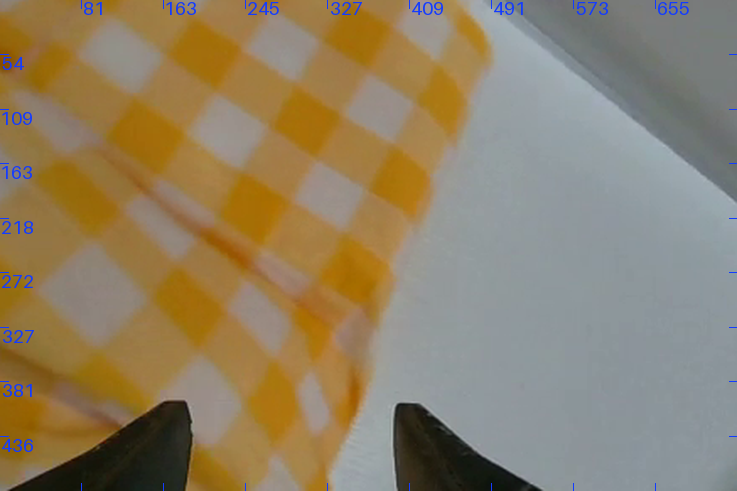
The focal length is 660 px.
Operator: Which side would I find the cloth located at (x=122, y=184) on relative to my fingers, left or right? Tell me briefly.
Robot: Left.
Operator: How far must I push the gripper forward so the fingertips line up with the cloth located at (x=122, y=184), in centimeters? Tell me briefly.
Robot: Something like 12.0 centimetres.
